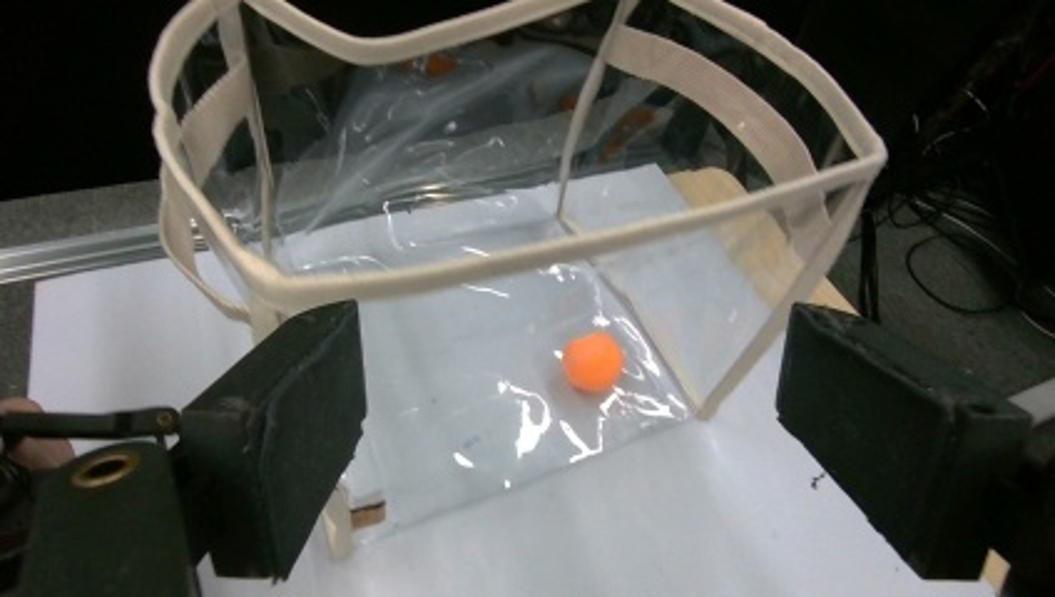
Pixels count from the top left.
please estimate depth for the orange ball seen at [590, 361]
367 millimeters
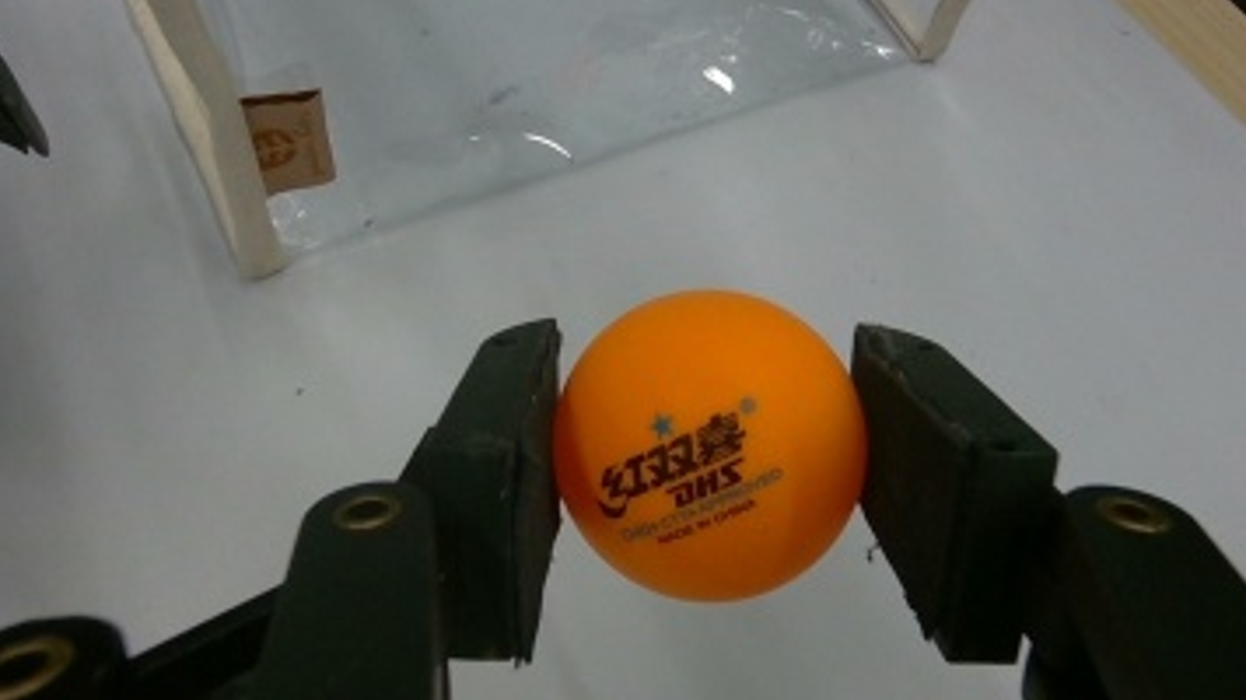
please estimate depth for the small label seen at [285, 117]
169 millimeters
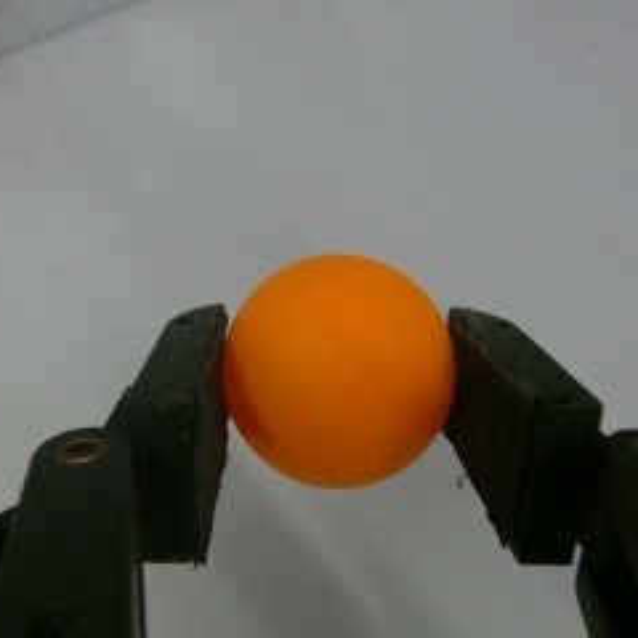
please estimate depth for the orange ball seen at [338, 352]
85 millimeters
